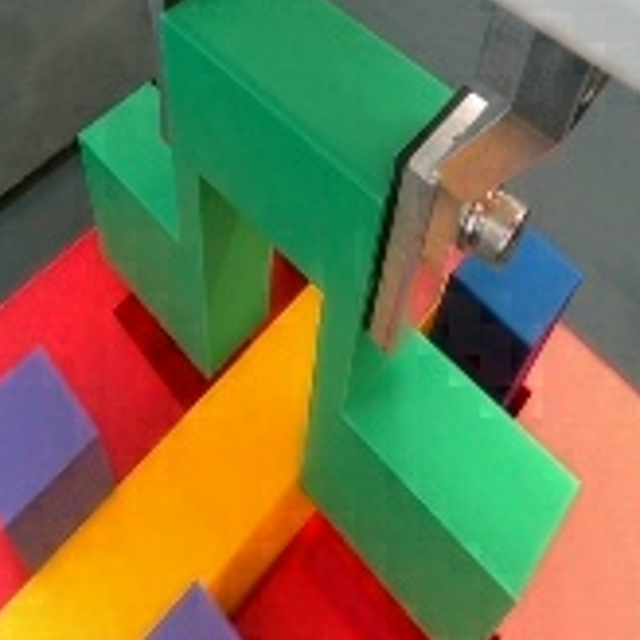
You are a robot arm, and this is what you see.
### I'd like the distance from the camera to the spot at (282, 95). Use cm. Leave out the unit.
12.6

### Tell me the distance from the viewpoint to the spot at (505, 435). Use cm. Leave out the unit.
16.2

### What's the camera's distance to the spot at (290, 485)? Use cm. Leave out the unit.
18.7

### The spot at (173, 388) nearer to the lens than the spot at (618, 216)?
Yes

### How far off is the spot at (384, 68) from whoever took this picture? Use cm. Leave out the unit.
13.4

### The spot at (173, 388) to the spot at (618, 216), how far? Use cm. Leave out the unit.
26.5

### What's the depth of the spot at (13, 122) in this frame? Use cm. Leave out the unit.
32.1

